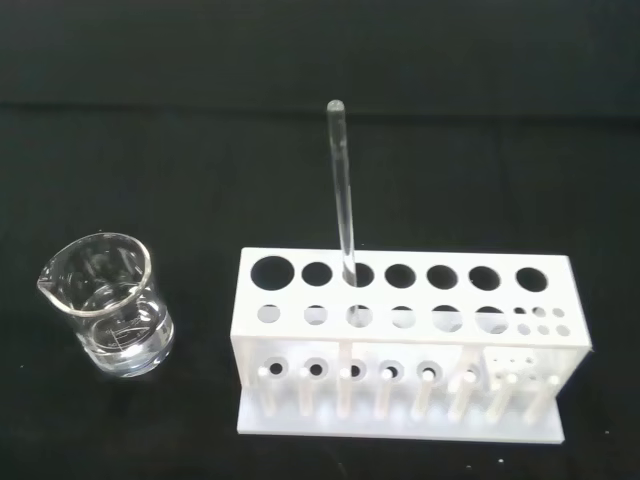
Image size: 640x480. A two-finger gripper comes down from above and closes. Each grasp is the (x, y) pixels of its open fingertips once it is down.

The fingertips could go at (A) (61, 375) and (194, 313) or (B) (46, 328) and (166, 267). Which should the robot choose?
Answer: B

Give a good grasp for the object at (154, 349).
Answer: [[42, 326], [168, 268]]

